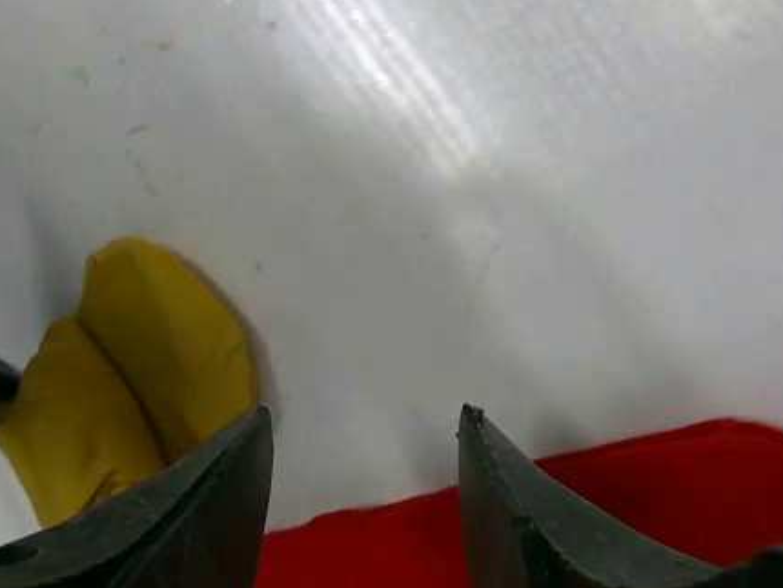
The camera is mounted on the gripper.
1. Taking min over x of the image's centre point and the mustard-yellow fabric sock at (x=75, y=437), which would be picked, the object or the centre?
The object
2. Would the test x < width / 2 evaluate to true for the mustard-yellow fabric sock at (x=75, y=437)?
Yes
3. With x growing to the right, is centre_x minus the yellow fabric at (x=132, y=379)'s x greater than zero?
Yes
